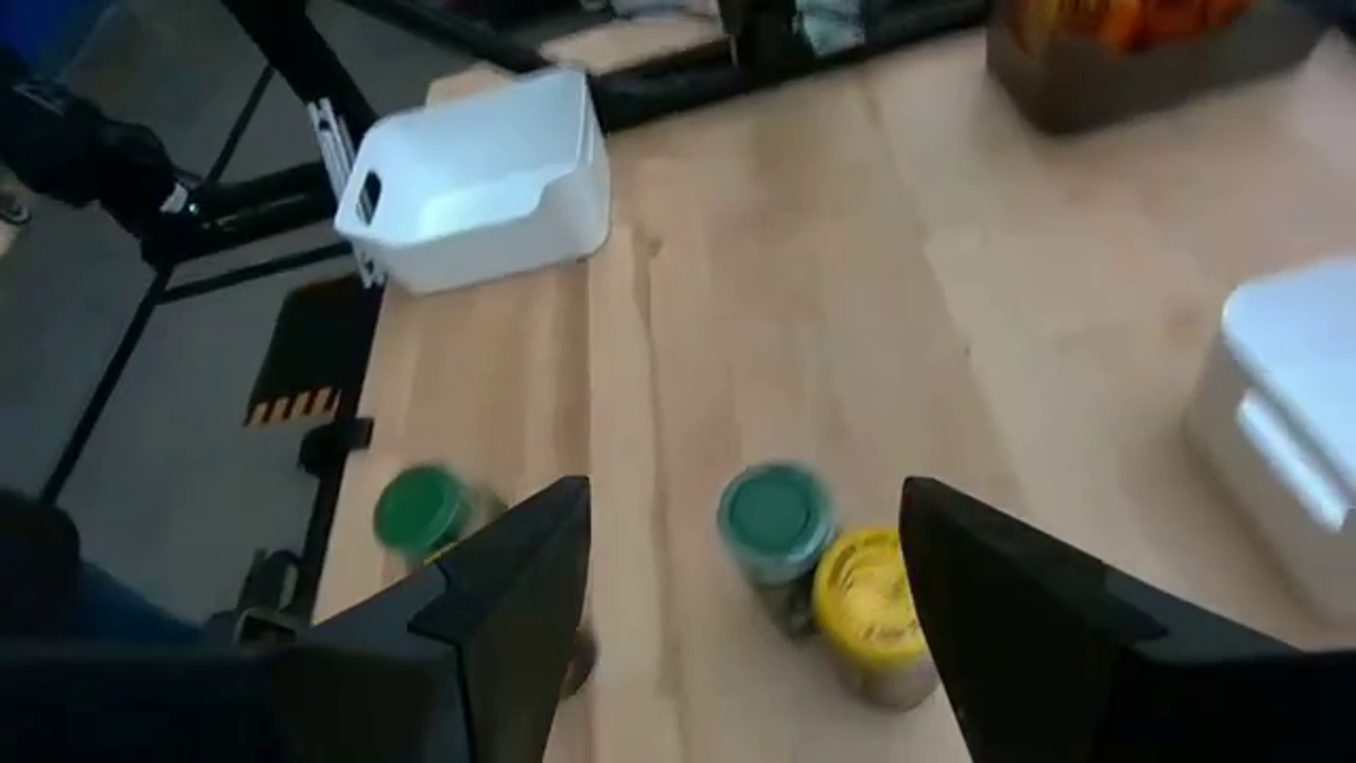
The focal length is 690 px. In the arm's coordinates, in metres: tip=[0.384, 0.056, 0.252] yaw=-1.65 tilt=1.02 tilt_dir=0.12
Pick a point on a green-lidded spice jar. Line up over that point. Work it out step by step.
Green-lidded spice jar: at (774, 520)
Going straight down, the gripper lands at: (882, 749)
Error right in the picture ~ -0.021 m
Error up in the picture ~ 0.066 m
Picture right, in the arm's axes = (cos(yaw), sin(yaw)) = (cos(-1.65), sin(-1.65)) = (-0.079, -0.997)
Picture up, in the arm's axes = (-sin(yaw), cos(yaw)) = (0.997, -0.079)
Move = error right * picture right + error up * picture up = -0.021 * (-0.079, -0.997) + 0.066 * (0.997, -0.079) = (0.067, 0.016) m
Target = tip + move = (0.384, 0.056) + (0.067, 0.016) = (0.451, 0.072) m
Distance to move = sqrt(0.067**2 + 0.016**2) = 0.069 m
Lined up before the move (within 0.02 m)? 0.069 >= 0.02, so no
